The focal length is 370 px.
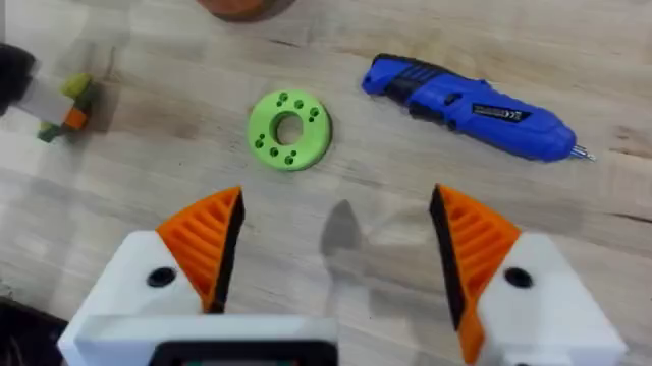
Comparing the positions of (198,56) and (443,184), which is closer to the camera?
(443,184)

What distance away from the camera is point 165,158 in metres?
0.44

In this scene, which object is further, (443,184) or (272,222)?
(272,222)

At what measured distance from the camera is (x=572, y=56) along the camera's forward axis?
1.232 ft

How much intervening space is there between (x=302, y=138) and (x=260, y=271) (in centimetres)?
15.3

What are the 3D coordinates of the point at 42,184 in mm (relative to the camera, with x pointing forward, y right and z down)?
(466, -362, 9)

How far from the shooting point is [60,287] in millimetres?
448

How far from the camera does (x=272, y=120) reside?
40.1 cm

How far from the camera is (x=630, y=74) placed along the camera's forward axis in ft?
1.20

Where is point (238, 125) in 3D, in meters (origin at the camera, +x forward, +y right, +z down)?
(0.429, -0.106, -0.060)

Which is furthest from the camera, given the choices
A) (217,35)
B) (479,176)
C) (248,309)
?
(217,35)

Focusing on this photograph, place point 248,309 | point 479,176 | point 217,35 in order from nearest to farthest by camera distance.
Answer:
point 479,176 < point 248,309 < point 217,35

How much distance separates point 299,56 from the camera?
1.395 feet

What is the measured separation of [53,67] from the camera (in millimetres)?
482

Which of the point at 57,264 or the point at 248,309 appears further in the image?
the point at 57,264

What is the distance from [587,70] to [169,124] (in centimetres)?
45.7

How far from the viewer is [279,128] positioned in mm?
418

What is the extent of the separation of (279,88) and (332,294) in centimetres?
23.5

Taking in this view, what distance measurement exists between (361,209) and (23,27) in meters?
0.51

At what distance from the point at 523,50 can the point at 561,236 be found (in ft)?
0.63

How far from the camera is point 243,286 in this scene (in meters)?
0.41

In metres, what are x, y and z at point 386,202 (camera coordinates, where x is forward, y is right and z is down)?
(0.391, 0.059, 0.027)

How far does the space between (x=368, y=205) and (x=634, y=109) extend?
0.901 feet
